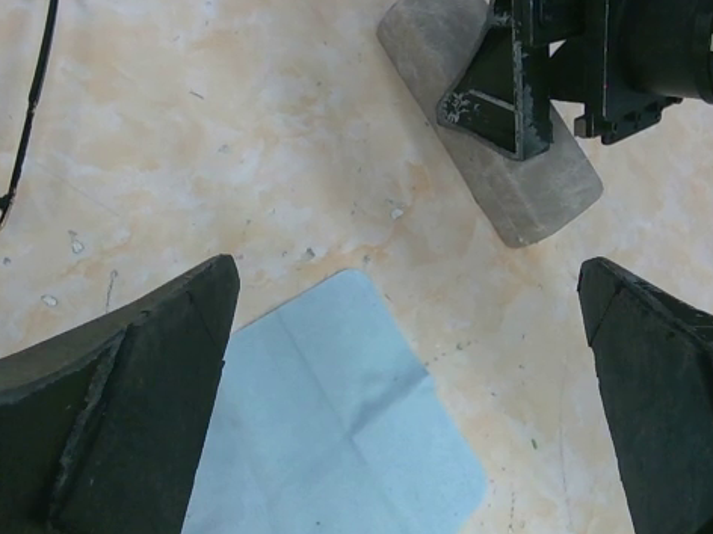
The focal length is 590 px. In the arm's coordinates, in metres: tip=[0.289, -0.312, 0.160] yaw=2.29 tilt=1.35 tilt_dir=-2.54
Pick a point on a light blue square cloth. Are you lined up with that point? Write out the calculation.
Light blue square cloth: at (324, 424)
Spot straight below the gripper: (271, 363)
Error right in the image ≈ 0.027 m
Error up in the image ≈ -0.025 m
Image right, in the arm's axes = (cos(yaw), sin(yaw)) = (cos(2.29), sin(2.29)) = (-0.659, 0.752)
Image up, in the arm's axes = (-sin(yaw), cos(yaw)) = (-0.752, -0.659)
Move = error right × image right + error up × image up = 0.027 × (-0.659, 0.752) + (-0.025) × (-0.752, -0.659) = (0.001, 0.037) m
Goal = tip + move = (0.289, -0.312) + (0.001, 0.037) = (0.290, -0.275) m
Length of the move = √(0.001² + 0.037²) = 0.037 m
Lined up (within 0.02 m)? 0.037 ≥ 0.02, so no
